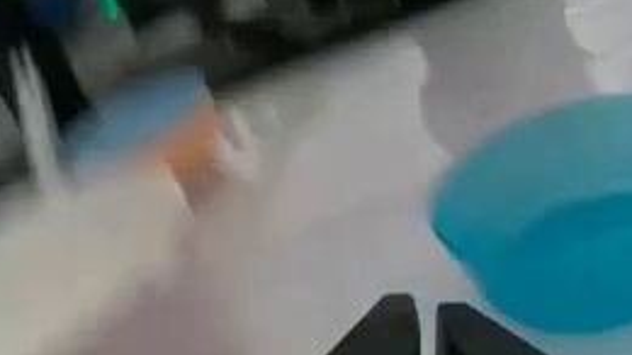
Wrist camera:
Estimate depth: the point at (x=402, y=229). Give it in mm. 427 millimeters
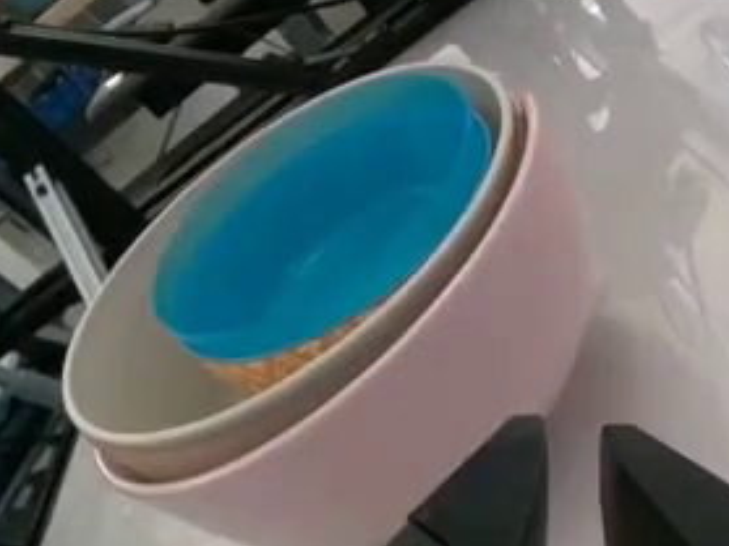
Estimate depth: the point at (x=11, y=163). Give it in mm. 733 millimeters
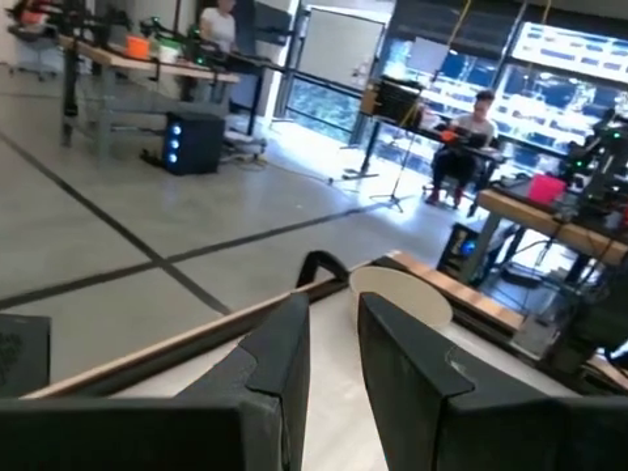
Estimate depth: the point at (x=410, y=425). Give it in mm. 71 millimeters
